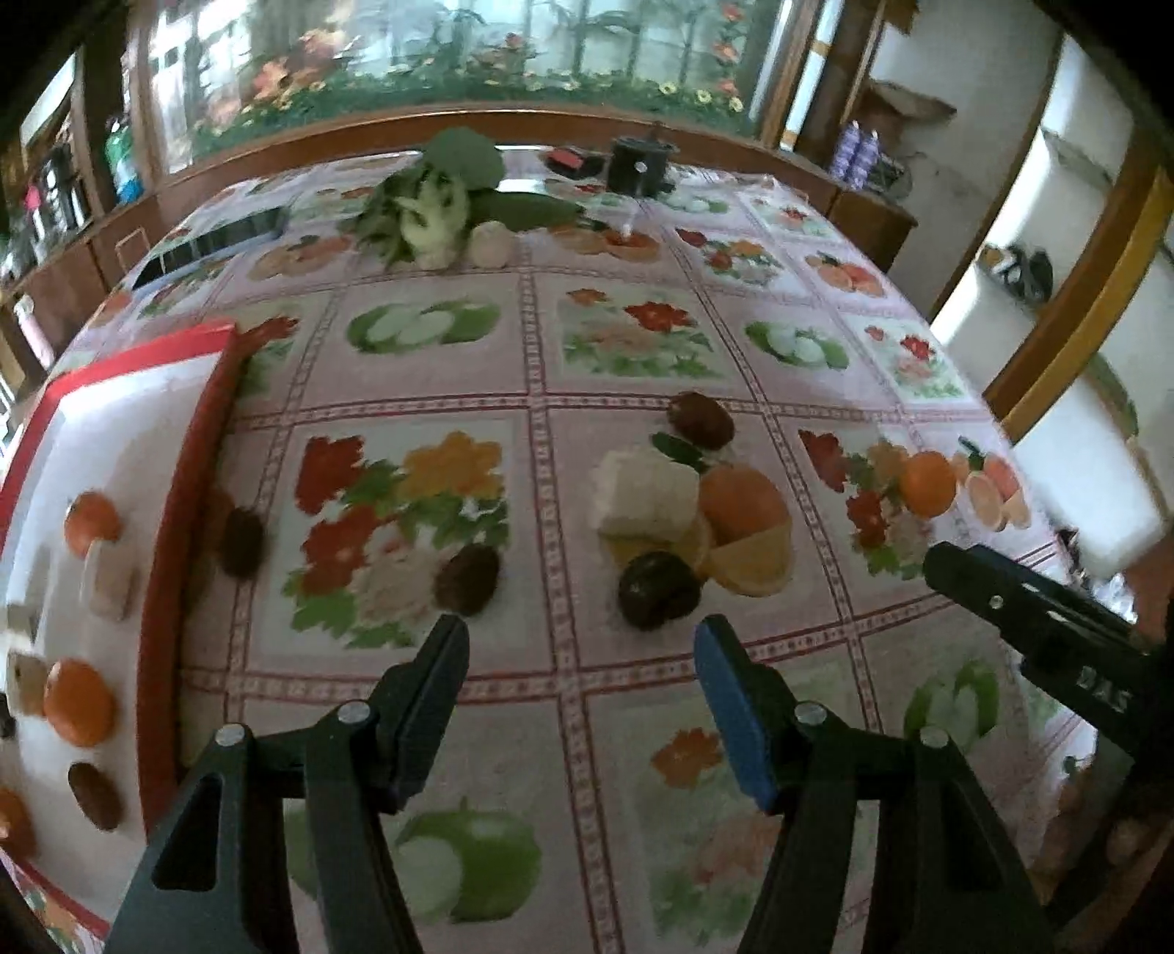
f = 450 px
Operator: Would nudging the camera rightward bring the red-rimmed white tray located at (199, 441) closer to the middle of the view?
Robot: no
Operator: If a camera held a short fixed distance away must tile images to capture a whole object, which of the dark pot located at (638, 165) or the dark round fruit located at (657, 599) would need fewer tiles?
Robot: the dark round fruit
